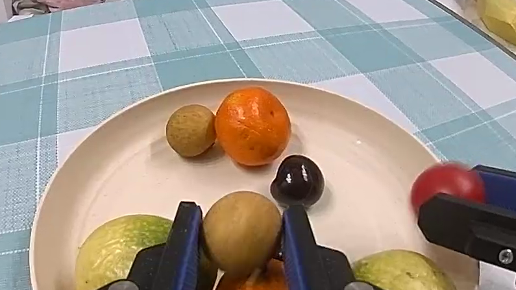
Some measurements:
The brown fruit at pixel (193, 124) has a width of 26 mm.
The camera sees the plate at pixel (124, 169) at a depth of 205 mm.
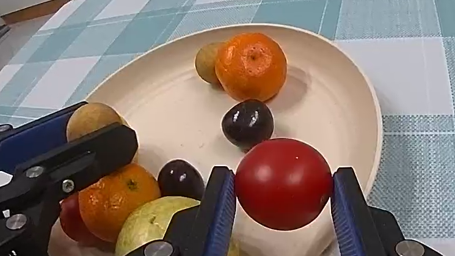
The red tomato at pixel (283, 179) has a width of 30 mm.
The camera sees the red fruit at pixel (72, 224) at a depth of 156 mm.
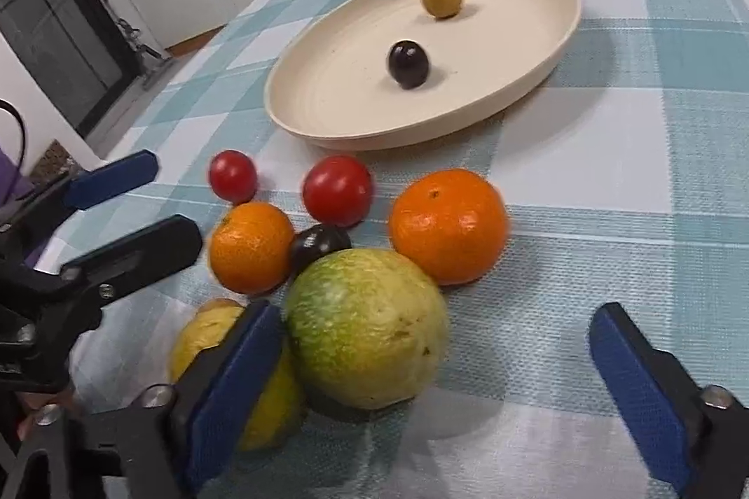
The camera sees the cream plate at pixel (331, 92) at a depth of 266 mm.
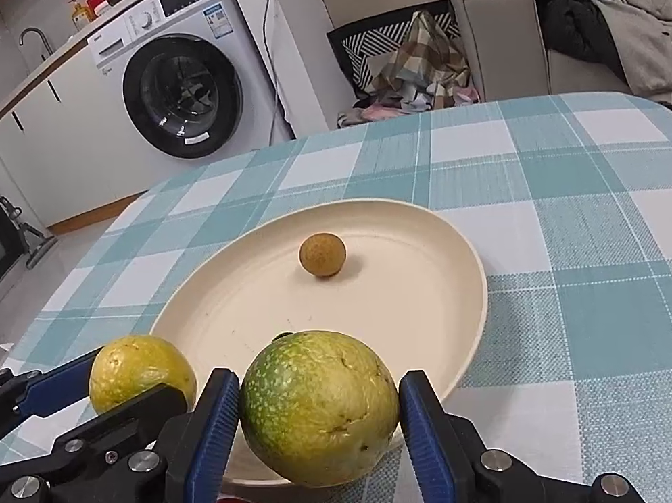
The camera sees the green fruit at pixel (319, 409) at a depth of 100 mm.
